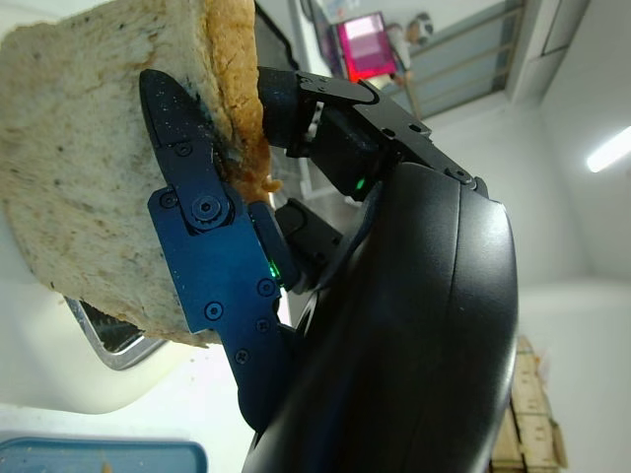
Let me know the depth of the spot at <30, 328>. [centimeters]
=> 13.3 centimeters.
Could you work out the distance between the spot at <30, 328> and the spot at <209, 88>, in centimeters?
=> 13.8 centimeters.
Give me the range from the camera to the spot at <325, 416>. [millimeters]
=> 51 millimeters.
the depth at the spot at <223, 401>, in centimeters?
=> 41.1 centimeters.
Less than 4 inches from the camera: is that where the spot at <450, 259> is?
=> Yes.
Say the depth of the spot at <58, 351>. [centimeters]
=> 13.9 centimeters.
